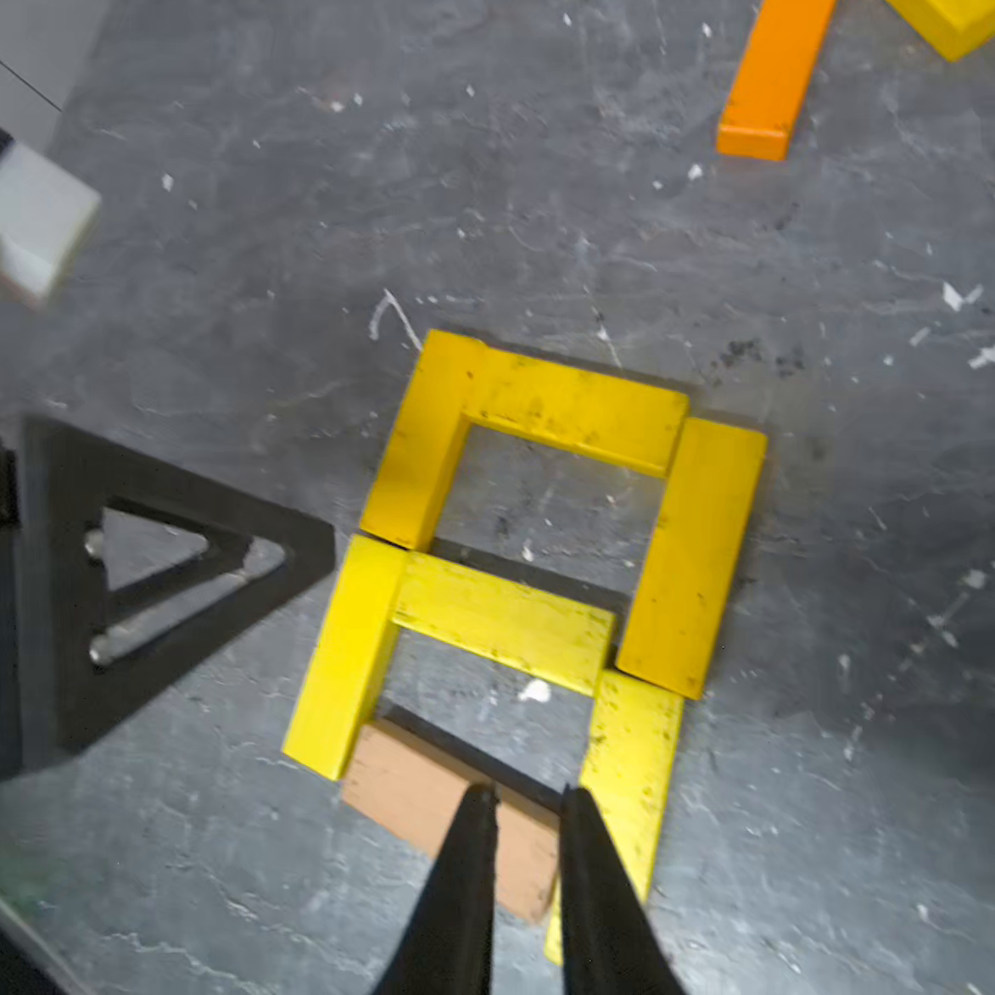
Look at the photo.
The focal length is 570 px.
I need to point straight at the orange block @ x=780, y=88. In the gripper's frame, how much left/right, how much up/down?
right by 0.097m, then up by 0.119m
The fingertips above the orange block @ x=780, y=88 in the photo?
no
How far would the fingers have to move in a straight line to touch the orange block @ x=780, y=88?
0.258m
